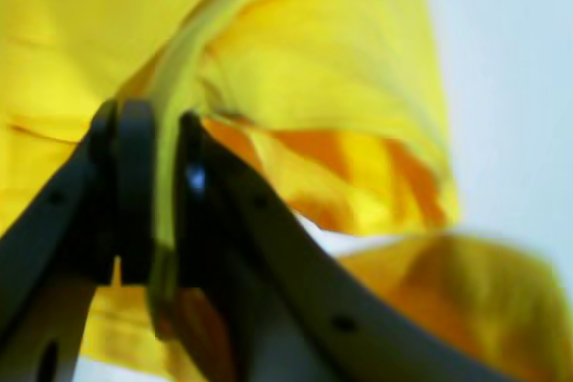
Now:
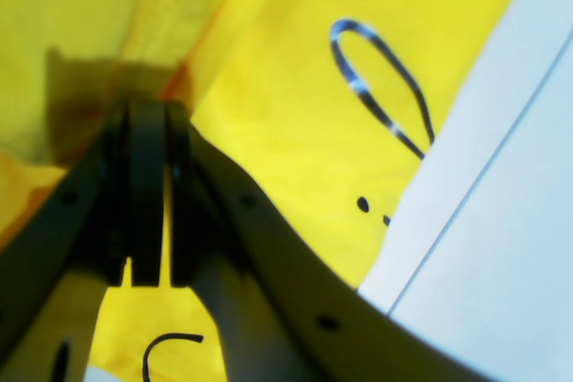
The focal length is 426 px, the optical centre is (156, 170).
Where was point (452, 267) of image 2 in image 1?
hidden
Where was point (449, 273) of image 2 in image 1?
hidden
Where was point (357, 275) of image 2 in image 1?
hidden
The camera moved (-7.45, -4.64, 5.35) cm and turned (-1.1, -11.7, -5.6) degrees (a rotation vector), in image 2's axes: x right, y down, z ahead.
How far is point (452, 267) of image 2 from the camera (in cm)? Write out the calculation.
In image 1: hidden, so can't triangulate
Estimated depth ≈ 17.6 cm
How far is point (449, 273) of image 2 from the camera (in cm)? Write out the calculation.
In image 1: hidden, so can't triangulate
Estimated depth ≈ 17.7 cm
